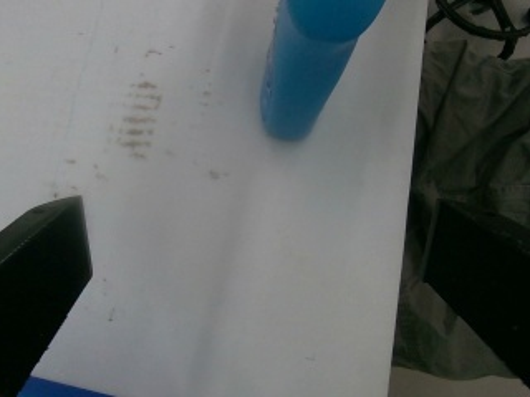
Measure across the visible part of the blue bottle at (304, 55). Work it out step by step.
True size: about 4.6 cm
Opposite edges: (273, 37), (340, 75)
Size in pixels = sqrt((340 - 273)^2 + (75 - 37)^2) = 77 px
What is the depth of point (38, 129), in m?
0.320
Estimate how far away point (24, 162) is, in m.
0.314
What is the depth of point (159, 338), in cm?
28.2
